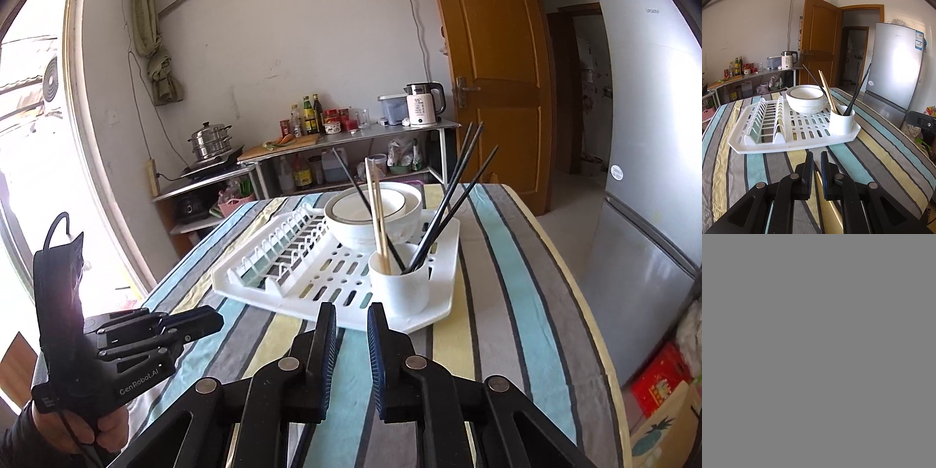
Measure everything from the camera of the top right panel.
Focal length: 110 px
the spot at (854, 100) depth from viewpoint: 304 mm
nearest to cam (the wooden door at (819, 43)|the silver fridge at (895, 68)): the silver fridge
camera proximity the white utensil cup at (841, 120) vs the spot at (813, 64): the white utensil cup at (841, 120)
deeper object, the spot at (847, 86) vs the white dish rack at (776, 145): the spot at (847, 86)
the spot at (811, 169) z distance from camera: 90 mm
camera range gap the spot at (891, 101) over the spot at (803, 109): 524 mm
